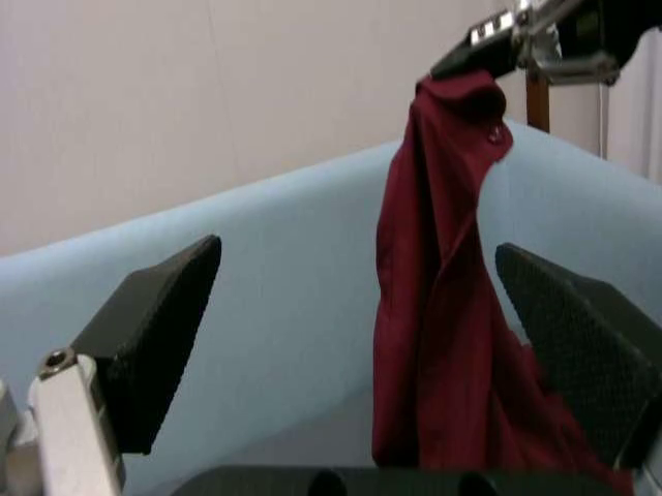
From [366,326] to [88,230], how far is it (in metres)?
0.599

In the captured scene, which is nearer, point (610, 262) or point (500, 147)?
point (500, 147)

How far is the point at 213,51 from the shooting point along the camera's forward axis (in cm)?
70.6

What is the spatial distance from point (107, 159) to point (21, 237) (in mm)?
191

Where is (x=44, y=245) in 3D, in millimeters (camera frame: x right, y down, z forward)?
(-564, -10, 666)

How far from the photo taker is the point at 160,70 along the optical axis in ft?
2.238

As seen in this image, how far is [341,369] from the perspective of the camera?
0.730m

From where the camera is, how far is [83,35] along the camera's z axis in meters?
0.629

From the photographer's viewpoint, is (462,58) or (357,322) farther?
(357,322)

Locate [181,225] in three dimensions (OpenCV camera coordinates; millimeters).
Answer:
(-272, -37, 625)

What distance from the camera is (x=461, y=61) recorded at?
10.37 inches

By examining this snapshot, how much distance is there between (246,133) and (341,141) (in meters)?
0.226

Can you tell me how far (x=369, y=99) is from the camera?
81.7cm

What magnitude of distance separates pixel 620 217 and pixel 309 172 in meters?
0.550

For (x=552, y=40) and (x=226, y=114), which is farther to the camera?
(x=226, y=114)

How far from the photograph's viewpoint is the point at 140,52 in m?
0.665

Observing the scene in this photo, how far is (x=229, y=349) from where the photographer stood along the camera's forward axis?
658 mm

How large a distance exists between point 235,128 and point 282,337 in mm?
361

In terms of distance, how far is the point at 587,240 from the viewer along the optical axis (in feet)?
2.008

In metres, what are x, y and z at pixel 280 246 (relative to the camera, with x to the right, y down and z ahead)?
(-0.091, -0.008, 0.665)

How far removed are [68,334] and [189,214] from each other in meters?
0.258
